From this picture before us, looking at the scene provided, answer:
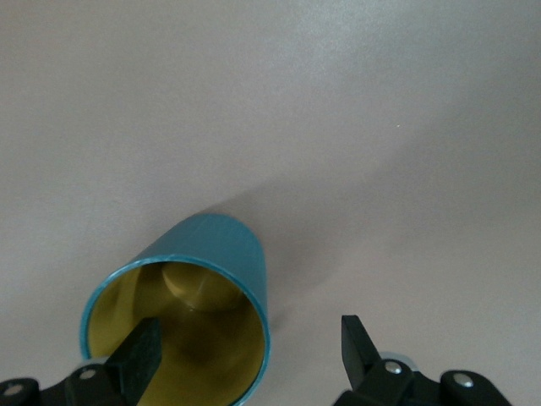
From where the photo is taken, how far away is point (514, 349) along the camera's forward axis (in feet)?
0.802

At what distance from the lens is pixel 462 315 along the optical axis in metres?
0.239

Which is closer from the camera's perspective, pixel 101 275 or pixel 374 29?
pixel 374 29

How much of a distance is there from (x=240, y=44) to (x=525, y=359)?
1.006ft

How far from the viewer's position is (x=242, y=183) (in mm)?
219

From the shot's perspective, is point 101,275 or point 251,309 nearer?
point 251,309

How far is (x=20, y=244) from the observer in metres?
0.220

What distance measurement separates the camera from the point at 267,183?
0.219m

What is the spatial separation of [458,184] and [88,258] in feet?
0.851

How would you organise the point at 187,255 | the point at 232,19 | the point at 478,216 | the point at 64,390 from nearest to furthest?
the point at 64,390
the point at 187,255
the point at 232,19
the point at 478,216

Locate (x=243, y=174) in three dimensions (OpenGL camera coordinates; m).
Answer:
(-0.019, 0.020, -0.218)

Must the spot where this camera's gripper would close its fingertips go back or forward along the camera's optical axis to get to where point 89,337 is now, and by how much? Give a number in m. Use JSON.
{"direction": "back", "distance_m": 0.028}

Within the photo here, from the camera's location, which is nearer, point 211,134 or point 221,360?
point 221,360

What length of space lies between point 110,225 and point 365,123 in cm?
18.4

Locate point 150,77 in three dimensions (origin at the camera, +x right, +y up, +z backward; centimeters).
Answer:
(-7.8, 8.0, -20.6)

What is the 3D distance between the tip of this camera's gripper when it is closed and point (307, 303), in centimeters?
8.0

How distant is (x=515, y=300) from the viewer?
0.780 ft

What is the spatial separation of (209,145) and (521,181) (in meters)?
0.213

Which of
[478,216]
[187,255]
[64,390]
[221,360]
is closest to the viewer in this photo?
[64,390]

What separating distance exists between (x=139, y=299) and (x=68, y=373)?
11.2 cm

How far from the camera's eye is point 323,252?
0.228 m

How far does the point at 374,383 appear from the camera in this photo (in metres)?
0.097

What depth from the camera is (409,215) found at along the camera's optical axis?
225 mm

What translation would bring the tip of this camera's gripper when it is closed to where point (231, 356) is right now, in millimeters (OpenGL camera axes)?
(-12, -23, -14)

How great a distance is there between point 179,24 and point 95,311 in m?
0.170

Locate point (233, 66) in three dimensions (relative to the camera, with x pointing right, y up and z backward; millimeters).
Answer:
(-25, 87, -206)

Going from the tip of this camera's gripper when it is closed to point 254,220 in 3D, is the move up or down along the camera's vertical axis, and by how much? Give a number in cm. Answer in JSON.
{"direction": "up", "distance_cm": 4.9}
